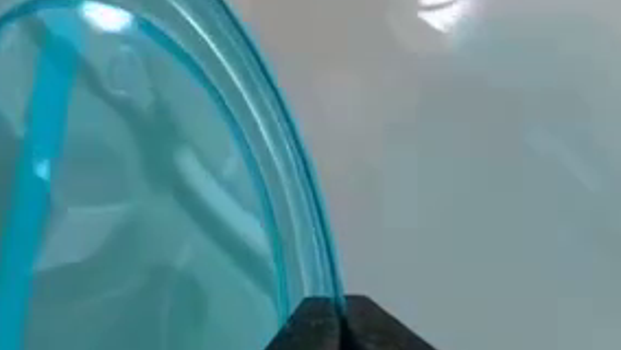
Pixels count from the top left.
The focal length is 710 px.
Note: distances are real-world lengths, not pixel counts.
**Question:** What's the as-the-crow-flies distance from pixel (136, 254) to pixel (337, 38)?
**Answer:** It's about 82 millimetres.

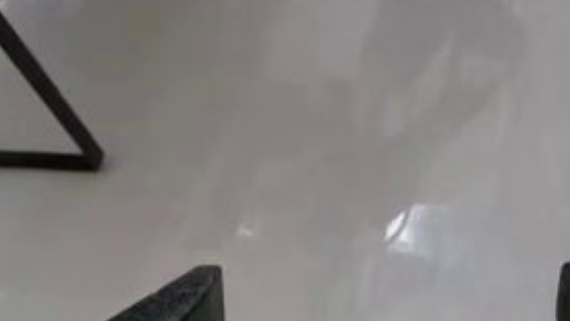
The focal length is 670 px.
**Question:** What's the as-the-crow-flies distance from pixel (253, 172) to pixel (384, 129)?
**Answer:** It's about 70 millimetres.

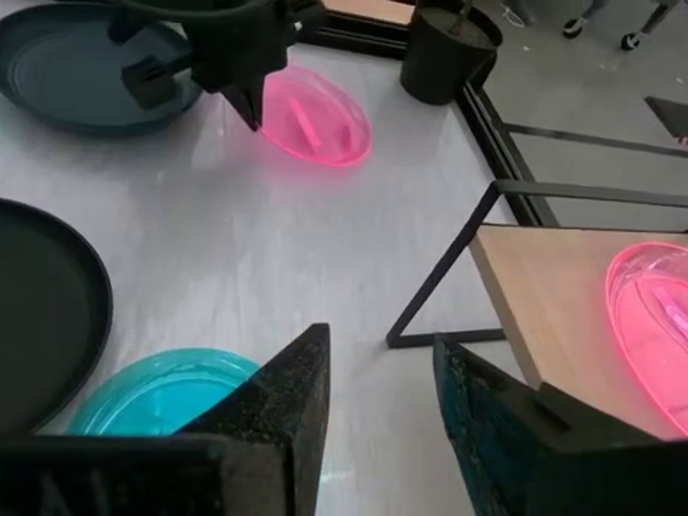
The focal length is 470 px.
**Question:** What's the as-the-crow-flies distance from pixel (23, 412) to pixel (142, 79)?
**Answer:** It's about 251 millimetres.

